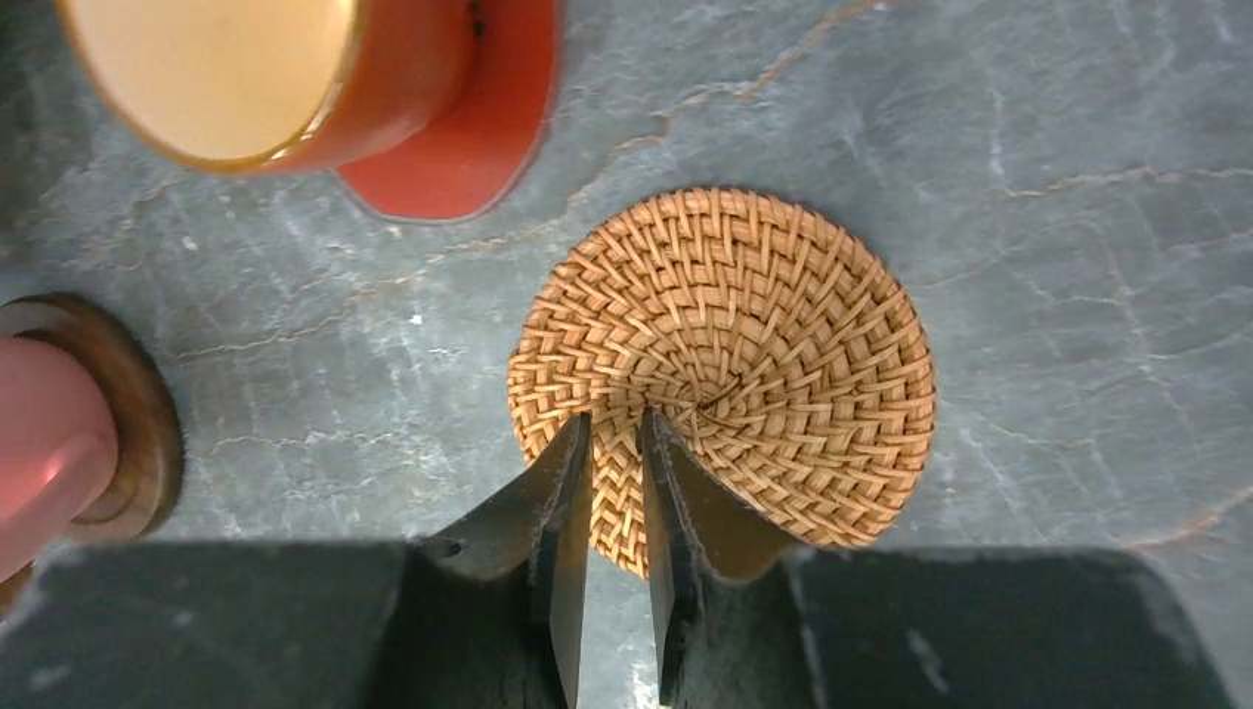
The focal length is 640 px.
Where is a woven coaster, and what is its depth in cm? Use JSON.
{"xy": [724, 313], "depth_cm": 14.3}
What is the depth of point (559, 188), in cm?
15.3
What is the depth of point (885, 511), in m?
0.138
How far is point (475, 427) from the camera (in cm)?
17.5
